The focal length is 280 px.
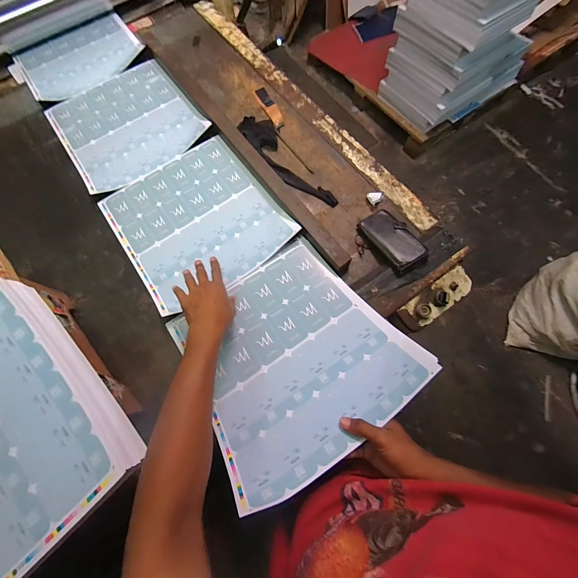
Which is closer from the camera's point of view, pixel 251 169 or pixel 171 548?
pixel 171 548

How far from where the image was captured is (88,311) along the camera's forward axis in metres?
0.623

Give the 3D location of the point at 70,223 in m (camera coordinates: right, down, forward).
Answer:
(-0.539, -0.162, 0.684)

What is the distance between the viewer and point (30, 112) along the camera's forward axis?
2.674 feet

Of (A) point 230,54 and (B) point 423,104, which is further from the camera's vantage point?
(B) point 423,104

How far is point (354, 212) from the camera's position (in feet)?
2.205

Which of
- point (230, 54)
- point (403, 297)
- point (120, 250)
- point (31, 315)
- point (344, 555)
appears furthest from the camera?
point (230, 54)

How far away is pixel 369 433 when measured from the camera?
40.4 centimetres

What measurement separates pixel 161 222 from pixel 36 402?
44.3cm

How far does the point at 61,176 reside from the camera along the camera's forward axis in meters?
0.732

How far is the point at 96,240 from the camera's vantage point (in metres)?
0.675

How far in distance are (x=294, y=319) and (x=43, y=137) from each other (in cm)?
88.6

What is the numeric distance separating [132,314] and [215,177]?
1.281 ft

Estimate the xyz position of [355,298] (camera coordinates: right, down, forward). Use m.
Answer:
(0.135, 0.020, 0.569)

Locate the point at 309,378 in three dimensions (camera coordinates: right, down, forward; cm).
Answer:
(3.7, 15.9, 49.7)

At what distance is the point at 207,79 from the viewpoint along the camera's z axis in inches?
32.96

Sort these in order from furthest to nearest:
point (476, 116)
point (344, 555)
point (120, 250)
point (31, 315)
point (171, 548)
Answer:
point (476, 116) > point (120, 250) > point (31, 315) > point (344, 555) > point (171, 548)

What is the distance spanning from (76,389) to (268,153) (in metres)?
0.657

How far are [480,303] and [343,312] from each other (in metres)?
1.098

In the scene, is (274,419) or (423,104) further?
(423,104)

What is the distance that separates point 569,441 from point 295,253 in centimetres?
140.4

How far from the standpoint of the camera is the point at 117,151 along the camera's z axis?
75.5cm

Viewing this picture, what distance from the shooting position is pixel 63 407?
1.237 feet
